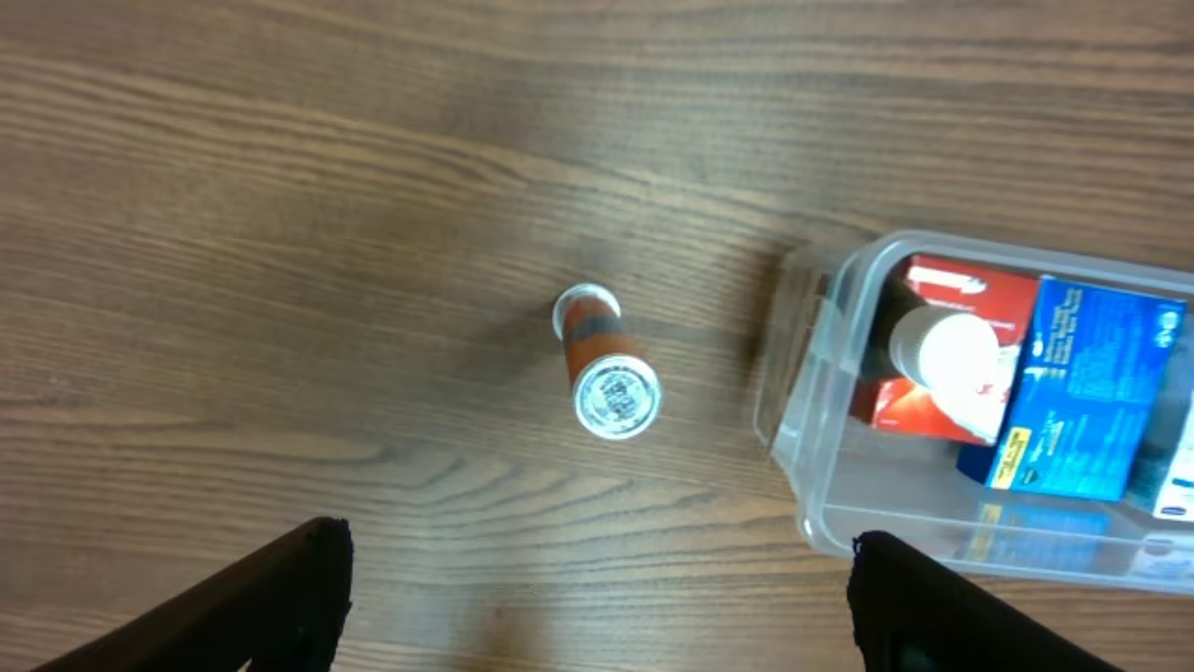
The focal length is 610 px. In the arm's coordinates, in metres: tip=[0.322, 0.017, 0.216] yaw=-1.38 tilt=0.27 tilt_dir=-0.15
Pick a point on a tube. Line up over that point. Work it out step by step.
Tube: at (605, 361)
Going straight down, the gripper lands at: (568, 391)
Offset right in the image ≈ 0.011 m
Offset up in the image ≈ 0.009 m
Image right, in the arm's axes = (cos(yaw), sin(yaw)) = (cos(-1.38), sin(-1.38)) = (0.190, -0.982)
Image up, in the arm's axes = (-sin(yaw), cos(yaw)) = (0.982, 0.190)
Move = offset right * image right + offset up * image up = 0.011 * (0.190, -0.982) + 0.009 * (0.982, 0.190) = (0.011, -0.009) m
New position = tip + move = (0.322, 0.017) + (0.011, -0.009) = (0.333, 0.008) m
Length of the move = sqrt(0.011^2 + (-0.009)^2) = 0.014 m
Lined up before the move (within 0.02 m)? 0.014 < 0.02, so yes
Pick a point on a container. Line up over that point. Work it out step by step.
Container: at (803, 404)
Going straight down, the gripper lands at: (568, 391)
Offset right in the image ≈ 0.105 m
Offset up in the image ≈ -0.027 m
Image right, in the arm's axes = (cos(yaw), sin(yaw)) = (cos(-1.38), sin(-1.38)) = (0.190, -0.982)
Image up, in the arm's axes = (-sin(yaw), cos(yaw)) = (0.982, 0.190)
Move = offset right * image right + offset up * image up = 0.105 * (0.190, -0.982) + (-0.027) * (0.982, 0.190) = (-0.007, -0.108) m
New position = tip + move = (0.322, 0.017) + (-0.007, -0.108) = (0.315, -0.091) m
Length of the move = sqrt((-0.007)^2 + (-0.108)^2) = 0.108 m
Lined up before the move (within 0.02 m)? 0.108 >= 0.02, so no
